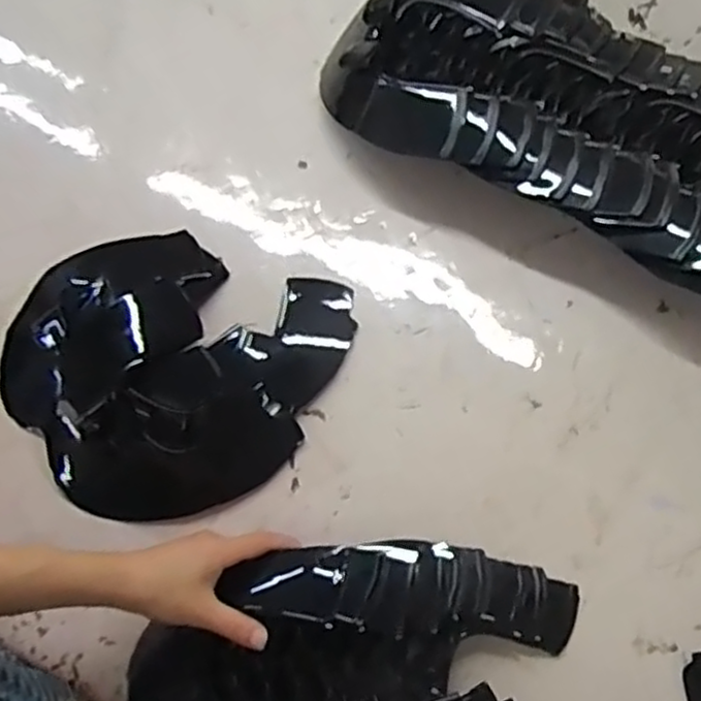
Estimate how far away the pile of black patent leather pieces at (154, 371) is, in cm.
57.0
